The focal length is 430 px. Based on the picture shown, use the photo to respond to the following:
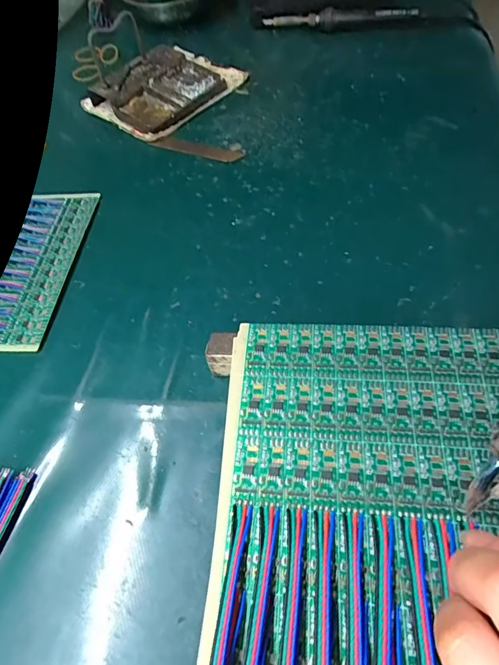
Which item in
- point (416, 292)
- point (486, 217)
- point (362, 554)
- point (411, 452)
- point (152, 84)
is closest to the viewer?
point (362, 554)

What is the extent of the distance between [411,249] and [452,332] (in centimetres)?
12.4

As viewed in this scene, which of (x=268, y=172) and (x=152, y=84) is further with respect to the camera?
(x=152, y=84)

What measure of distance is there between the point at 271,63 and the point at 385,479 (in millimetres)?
496

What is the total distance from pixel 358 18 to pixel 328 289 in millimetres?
416

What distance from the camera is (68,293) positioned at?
332mm

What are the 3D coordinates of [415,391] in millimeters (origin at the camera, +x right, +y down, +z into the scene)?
(82, 29, 213)

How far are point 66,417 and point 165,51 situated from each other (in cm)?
42.8

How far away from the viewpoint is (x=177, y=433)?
0.262m

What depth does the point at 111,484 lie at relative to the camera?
0.247m

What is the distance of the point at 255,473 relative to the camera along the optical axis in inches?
7.84

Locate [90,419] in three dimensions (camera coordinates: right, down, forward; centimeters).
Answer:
(-10.0, 5.5, 27.0)

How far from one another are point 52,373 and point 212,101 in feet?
1.117

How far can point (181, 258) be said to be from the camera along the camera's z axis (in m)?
0.345

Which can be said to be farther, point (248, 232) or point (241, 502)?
point (248, 232)

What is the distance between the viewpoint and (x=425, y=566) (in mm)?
173

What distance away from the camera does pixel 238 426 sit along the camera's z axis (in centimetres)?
21.3

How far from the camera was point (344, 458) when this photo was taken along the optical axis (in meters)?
0.199

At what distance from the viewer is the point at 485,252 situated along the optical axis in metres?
0.317

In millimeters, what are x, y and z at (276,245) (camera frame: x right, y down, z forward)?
(22, -70, 343)

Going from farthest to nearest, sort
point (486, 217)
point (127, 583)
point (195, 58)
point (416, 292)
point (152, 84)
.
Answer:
point (195, 58)
point (152, 84)
point (486, 217)
point (416, 292)
point (127, 583)

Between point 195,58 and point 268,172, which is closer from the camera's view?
point 268,172

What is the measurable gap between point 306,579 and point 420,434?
0.268 ft
